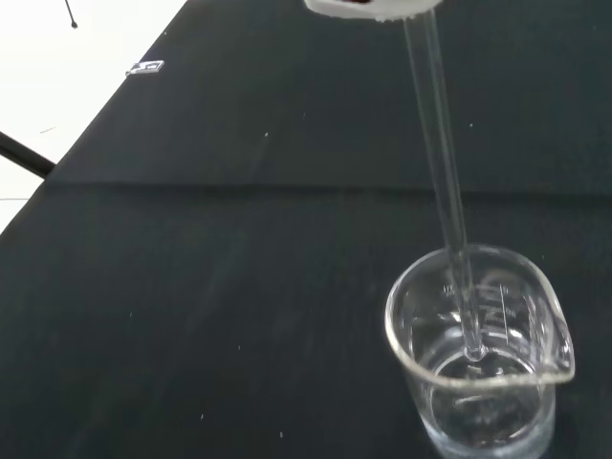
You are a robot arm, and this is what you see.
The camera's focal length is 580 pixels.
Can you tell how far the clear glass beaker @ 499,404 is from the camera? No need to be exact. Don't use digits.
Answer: Twenty-six centimetres
